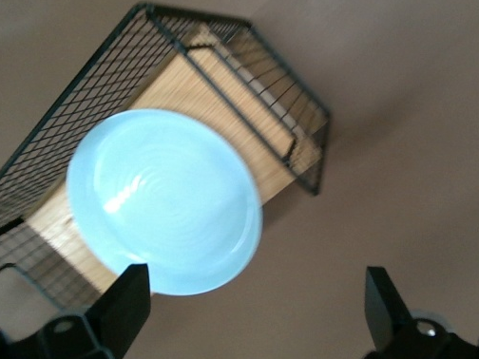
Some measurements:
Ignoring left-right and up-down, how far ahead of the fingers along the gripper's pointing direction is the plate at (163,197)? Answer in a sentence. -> Along where the gripper points, the separation between its tips and the plate at (163,197) is 16.1 cm.
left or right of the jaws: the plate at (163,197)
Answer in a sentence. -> To line up with the plate at (163,197), the gripper must shift left.
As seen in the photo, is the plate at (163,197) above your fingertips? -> Yes.
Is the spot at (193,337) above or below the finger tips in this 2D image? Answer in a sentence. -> In the 2D image, the spot at (193,337) is below the finger tips.
